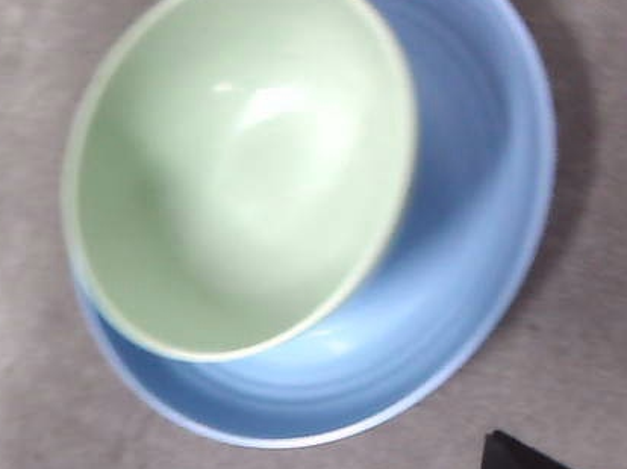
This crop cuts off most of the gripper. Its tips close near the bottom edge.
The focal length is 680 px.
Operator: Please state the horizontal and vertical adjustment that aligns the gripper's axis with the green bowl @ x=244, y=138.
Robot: right by 0.2 inches, up by 1.1 inches
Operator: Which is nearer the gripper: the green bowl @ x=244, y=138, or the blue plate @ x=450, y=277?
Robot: the blue plate
